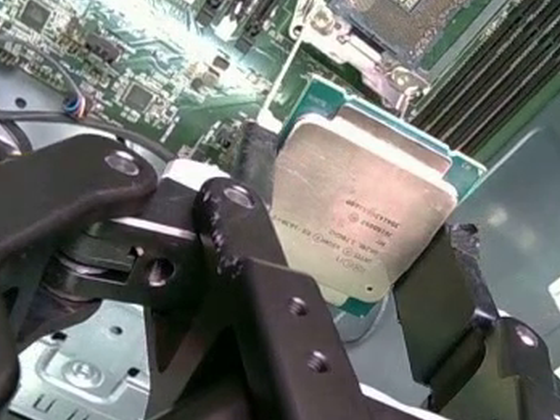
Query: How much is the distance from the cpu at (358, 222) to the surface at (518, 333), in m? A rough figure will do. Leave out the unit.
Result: 0.05
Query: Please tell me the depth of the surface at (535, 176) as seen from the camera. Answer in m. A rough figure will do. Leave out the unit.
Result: 0.29
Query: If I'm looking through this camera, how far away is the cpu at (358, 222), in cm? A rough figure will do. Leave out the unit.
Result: 15
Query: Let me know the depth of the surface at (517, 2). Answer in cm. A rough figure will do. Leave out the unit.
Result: 29
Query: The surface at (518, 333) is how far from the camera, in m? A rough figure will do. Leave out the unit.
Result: 0.12
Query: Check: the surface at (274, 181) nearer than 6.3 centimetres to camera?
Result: no
